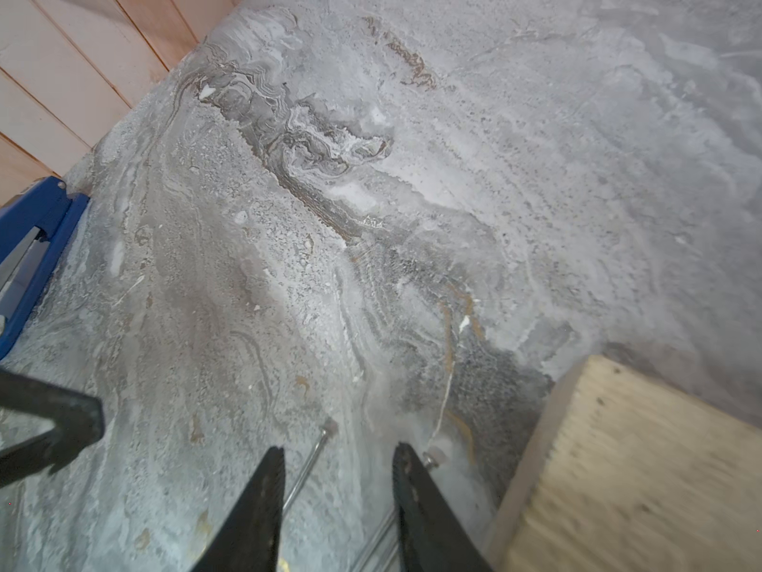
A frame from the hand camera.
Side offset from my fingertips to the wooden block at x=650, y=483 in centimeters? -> right by 7.3 cm
